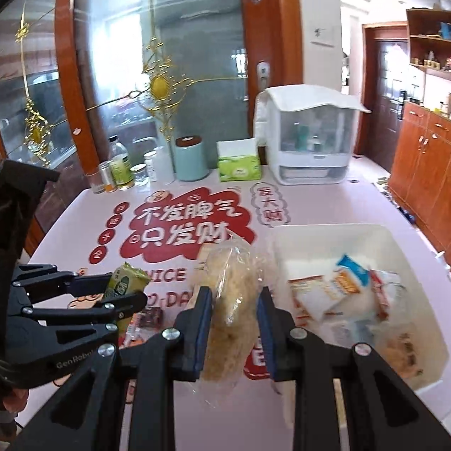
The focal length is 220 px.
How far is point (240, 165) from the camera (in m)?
0.638
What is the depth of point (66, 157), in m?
1.367
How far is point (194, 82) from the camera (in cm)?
57.8
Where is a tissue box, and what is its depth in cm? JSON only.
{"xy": [239, 163], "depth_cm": 63.9}
